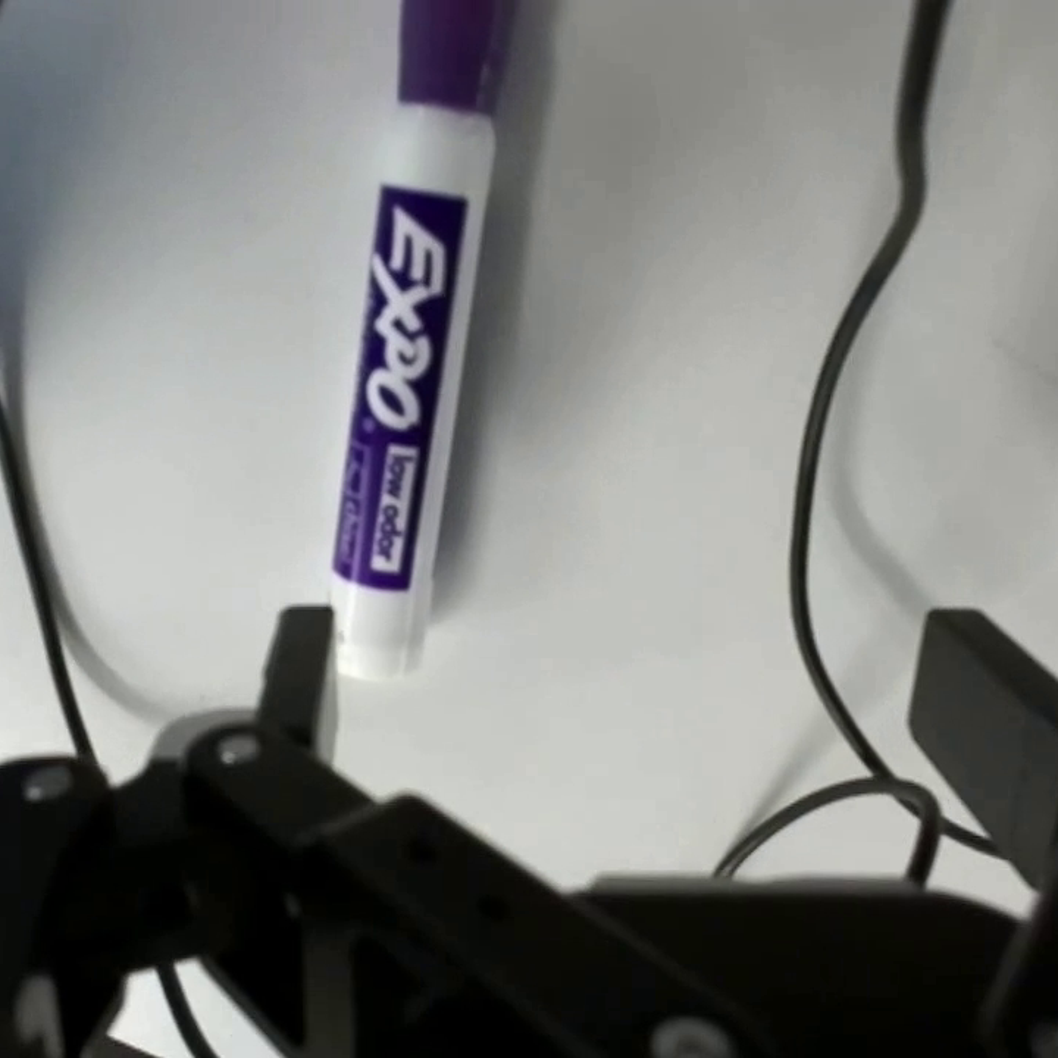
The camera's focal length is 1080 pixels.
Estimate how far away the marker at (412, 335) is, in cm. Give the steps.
Physical size: about 1.7 cm
Endpoints: (363, 329), (465, 342)
Size in the image = sqrt((465 - 363)^2 + (342 - 329)^2) = 103 px
Distance from the camera = focal length * physical size / size in the image = 1080 * 1.7 / 103 = 17.8 cm
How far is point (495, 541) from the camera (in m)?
0.20
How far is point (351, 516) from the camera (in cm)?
18.2
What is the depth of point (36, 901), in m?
0.09
